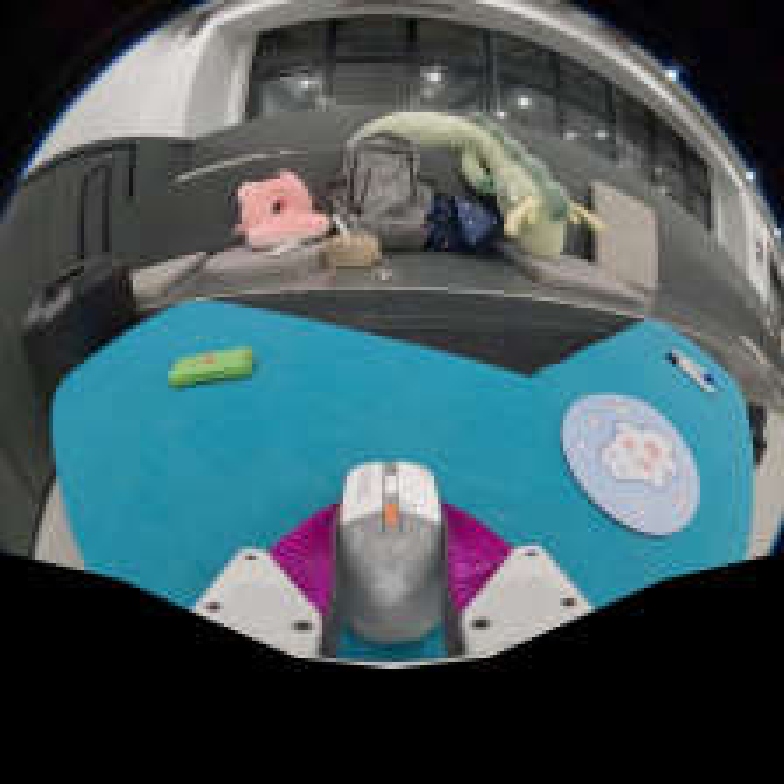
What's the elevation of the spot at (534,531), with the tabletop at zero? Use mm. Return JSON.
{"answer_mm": 0}
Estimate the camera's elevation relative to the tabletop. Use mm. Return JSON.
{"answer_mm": 187}
